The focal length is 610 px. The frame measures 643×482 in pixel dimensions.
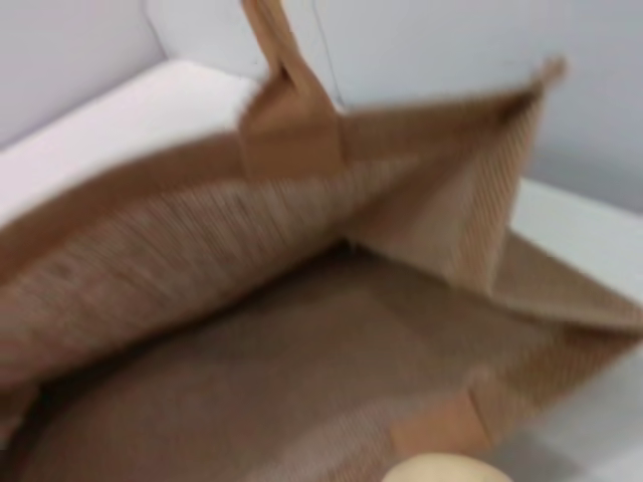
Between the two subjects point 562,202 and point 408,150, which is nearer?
point 408,150

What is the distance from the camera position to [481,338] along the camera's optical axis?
28.9cm

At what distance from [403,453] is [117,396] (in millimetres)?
198

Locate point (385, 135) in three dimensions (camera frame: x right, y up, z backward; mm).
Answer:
(21, 39, -221)

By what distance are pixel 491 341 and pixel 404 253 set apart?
0.057 m

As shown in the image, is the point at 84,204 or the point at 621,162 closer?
the point at 84,204

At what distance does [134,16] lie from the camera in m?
0.842

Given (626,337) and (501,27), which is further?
(501,27)

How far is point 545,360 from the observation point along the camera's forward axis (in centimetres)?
26.2

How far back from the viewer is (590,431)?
286 mm

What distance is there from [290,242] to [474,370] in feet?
0.366

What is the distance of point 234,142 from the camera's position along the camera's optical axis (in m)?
0.218

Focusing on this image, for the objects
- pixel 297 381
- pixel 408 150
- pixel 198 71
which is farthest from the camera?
pixel 198 71

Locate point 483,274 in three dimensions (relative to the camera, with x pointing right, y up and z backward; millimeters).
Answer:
(56, -12, -218)

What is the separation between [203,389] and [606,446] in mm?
214

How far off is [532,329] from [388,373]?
73 mm

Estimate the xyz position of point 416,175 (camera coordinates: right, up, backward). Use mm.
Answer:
(38, 29, -265)

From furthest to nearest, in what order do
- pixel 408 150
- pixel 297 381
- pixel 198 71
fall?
pixel 198 71 → pixel 297 381 → pixel 408 150

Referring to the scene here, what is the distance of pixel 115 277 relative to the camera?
29.1 cm

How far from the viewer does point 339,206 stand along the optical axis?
0.939 feet

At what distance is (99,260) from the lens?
27.1 cm

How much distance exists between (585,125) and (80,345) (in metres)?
0.354

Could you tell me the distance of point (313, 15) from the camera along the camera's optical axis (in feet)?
1.879
